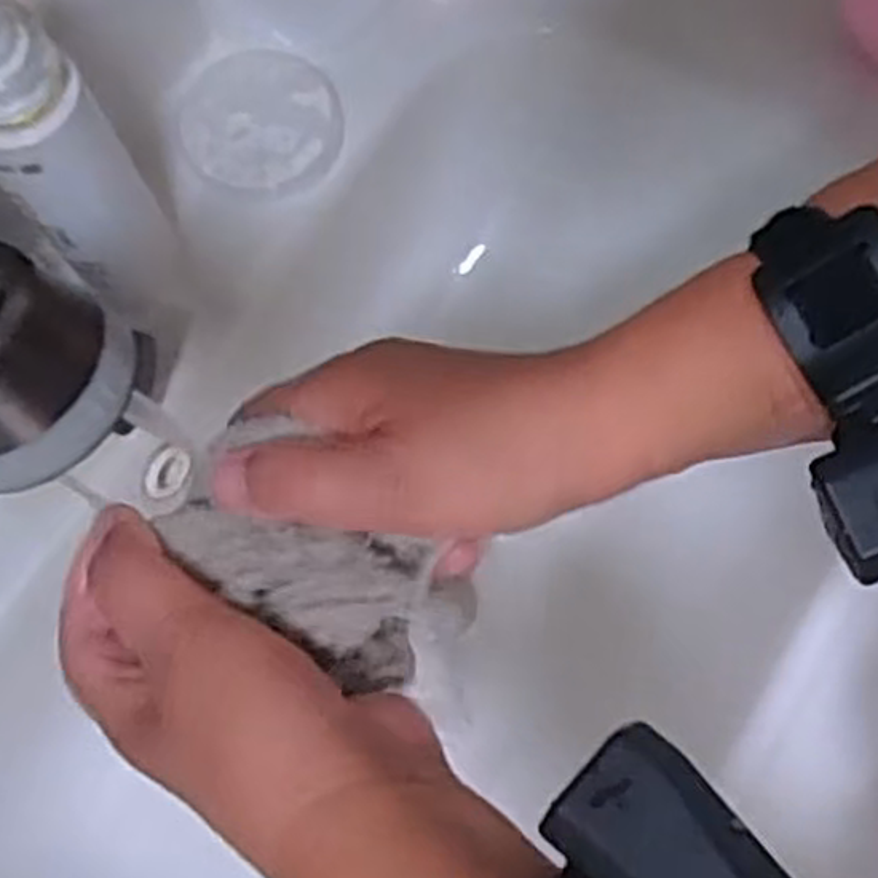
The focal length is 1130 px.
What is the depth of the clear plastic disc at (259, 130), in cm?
51.2
